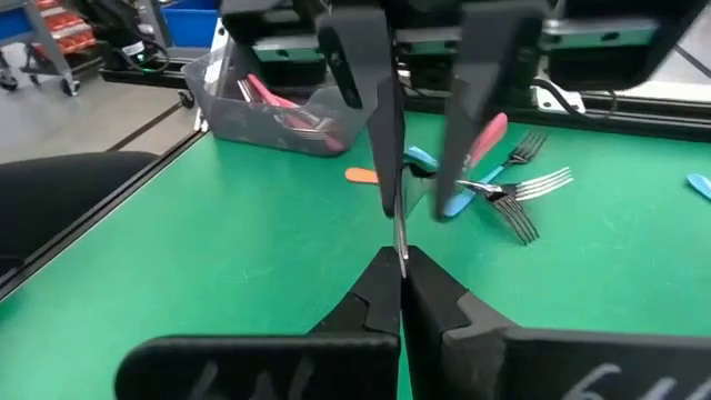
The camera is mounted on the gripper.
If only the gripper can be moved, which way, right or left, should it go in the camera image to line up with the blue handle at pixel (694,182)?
right

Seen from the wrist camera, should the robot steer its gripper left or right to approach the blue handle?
right

